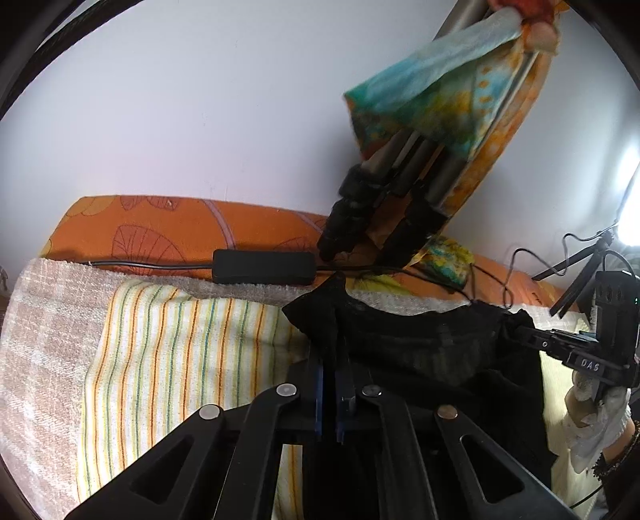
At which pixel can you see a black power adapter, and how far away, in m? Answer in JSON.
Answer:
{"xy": [263, 267], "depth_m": 0.166}

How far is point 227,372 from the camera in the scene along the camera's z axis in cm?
12.3

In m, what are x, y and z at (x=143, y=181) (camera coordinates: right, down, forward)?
(-0.169, -0.092, 0.178)

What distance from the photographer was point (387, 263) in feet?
0.672

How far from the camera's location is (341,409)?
0.071 m

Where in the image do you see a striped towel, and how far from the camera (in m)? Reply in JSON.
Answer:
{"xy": [168, 344], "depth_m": 0.119}

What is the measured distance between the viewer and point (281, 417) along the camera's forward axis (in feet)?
0.222

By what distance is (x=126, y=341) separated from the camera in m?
0.109

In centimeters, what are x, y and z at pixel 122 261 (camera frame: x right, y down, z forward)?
(-14.4, -1.2, 13.7)

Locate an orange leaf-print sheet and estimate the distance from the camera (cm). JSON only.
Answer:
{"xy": [168, 232], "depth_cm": 17.0}

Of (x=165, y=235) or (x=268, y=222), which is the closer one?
(x=165, y=235)

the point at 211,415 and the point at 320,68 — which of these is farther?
the point at 320,68

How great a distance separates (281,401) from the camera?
0.072 metres

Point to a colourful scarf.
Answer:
(432, 103)

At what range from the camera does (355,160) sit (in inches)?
7.75

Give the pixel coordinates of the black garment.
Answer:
(432, 352)

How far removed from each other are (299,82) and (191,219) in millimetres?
142

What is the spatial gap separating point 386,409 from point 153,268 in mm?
164

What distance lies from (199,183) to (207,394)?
0.178m

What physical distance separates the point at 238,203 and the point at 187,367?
158mm

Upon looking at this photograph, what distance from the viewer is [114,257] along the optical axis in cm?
13.8

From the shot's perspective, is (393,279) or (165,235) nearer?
(165,235)
